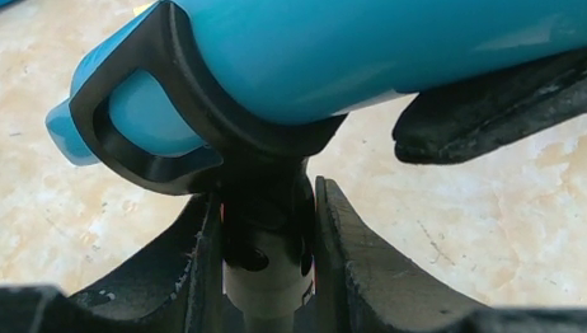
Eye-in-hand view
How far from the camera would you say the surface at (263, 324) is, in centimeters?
Around 15.7 cm.

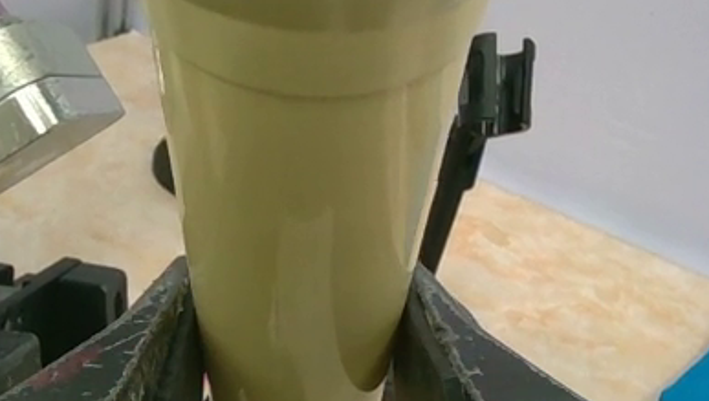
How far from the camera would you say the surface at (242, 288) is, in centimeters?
Around 10.5 cm.

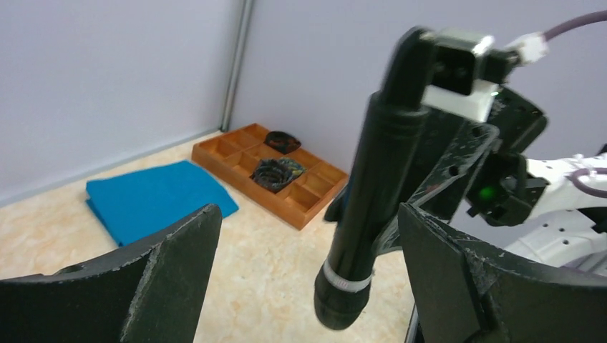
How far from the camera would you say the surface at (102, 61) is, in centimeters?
Around 59.7 cm.

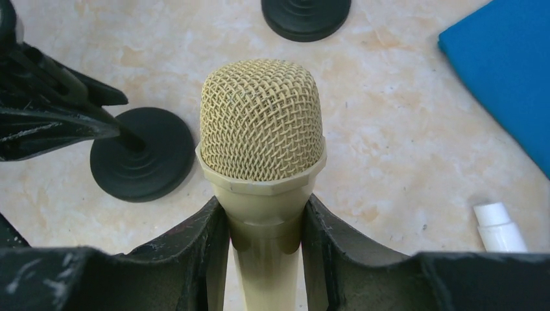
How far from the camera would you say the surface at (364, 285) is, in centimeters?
Around 4.9 cm.

